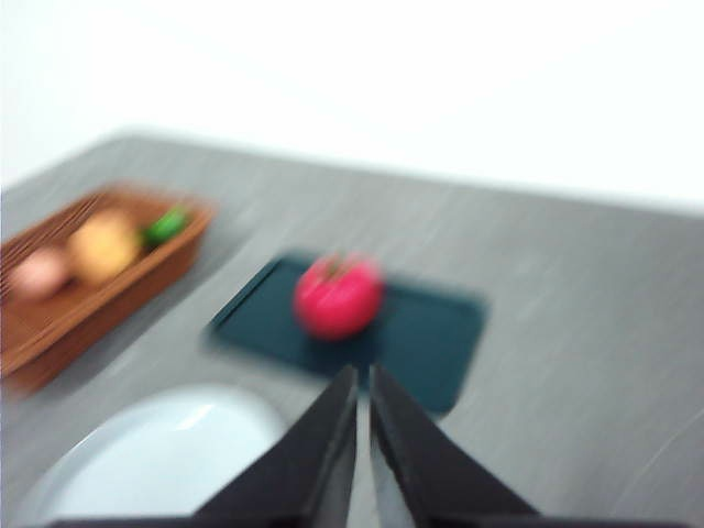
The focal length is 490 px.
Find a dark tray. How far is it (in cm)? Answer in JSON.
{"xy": [424, 334], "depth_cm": 49.8}
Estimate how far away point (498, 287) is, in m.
0.557
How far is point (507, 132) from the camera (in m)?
0.709
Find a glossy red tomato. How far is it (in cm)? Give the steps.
Pixel: (338, 294)
Opposite edges: (294, 297), (382, 297)
Span in pixels = 382 - 294 = 88 px
Physical span ~ 8.7 cm
Distance = focal length * physical span / span in pixels = 490 * 8.7 / 88 = 48.4 cm
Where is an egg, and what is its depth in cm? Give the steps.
Pixel: (40, 275)
Opposite edges: (15, 295), (66, 255)
Span in pixels = sqrt((66 - 15)**2 + (295 - 255)**2) = 65 px
Physical span ~ 7.6 cm
Distance = focal length * physical span / span in pixels = 490 * 7.6 / 65 = 57.3 cm
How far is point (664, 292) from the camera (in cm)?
53.8
